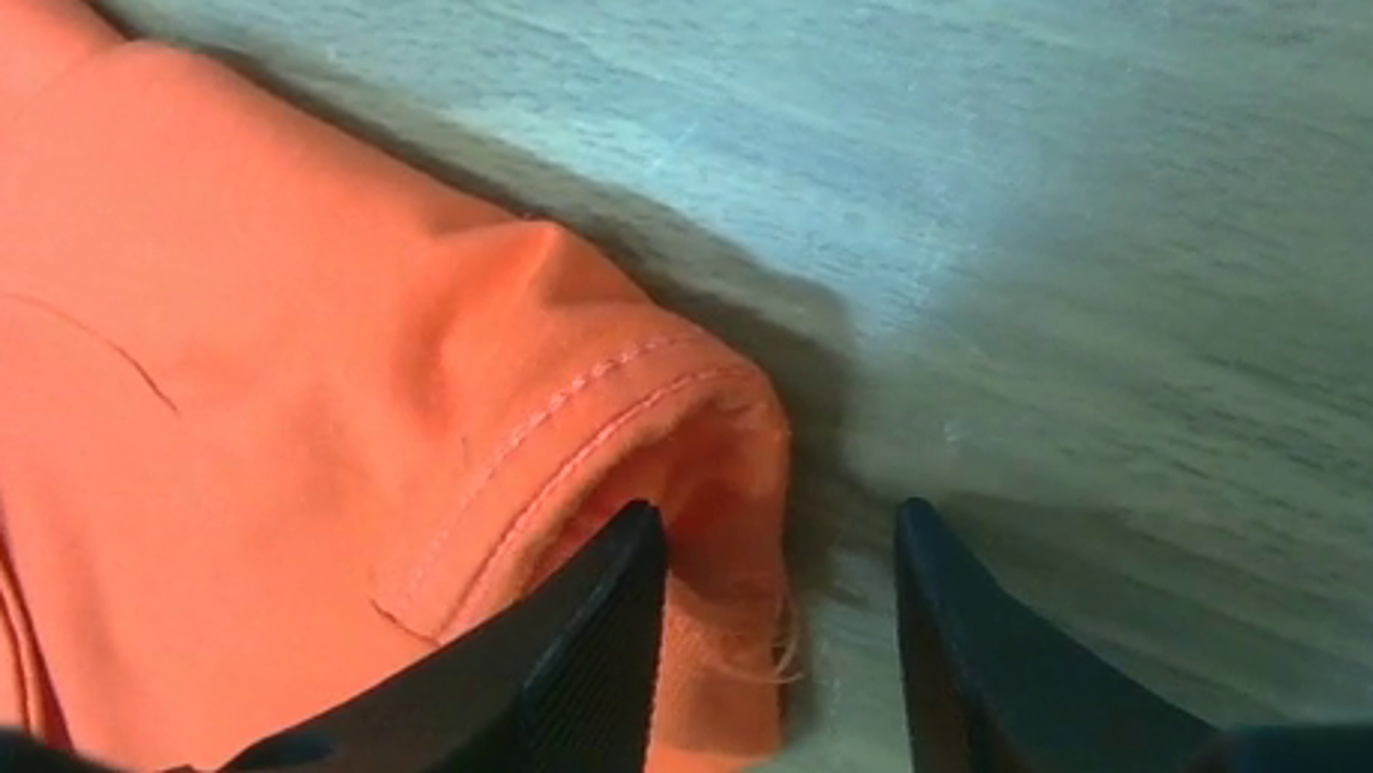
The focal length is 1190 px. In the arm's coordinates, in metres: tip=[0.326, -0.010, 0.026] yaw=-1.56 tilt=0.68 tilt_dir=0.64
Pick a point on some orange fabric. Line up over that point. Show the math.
Orange fabric: pixel (229, 408)
Going straight down, the gripper lands at: (783, 522)
Error right in the picture: about -0.092 m
Error up in the picture: about 0.004 m
Picture right, in the arm's axes = (cos(yaw), sin(yaw)) = (cos(-1.56), sin(-1.56)) = (0.011, -1.000)
Picture up, in the arm's axes = (-sin(yaw), cos(yaw)) = (1.000, 0.011)
Move = error right * picture right + error up * picture up = -0.092 * (0.011, -1.000) + 0.004 * (1.000, 0.011) = (0.003, 0.092) m
Target = tip + move = (0.326, -0.010) + (0.003, 0.092) = (0.329, 0.082) m
Distance to move = sqrt(0.003^2 + 0.092^2) = 0.092 m
Already lined up (within 0.02 m)? 0.092 >= 0.02, so no
